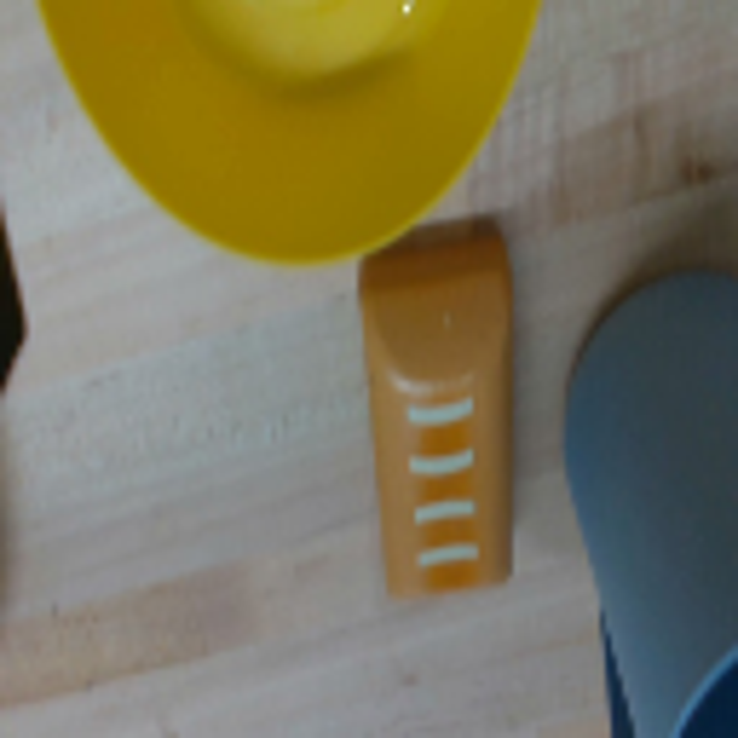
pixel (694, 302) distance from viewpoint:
20.7 cm.
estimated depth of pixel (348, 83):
19.4 cm.
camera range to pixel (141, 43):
17.7 cm.
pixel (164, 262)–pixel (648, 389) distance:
14.1 cm.
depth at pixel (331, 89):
19.3 cm.
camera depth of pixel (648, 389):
19.5 cm.
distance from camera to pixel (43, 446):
23.6 cm.
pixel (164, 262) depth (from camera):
21.2 cm.
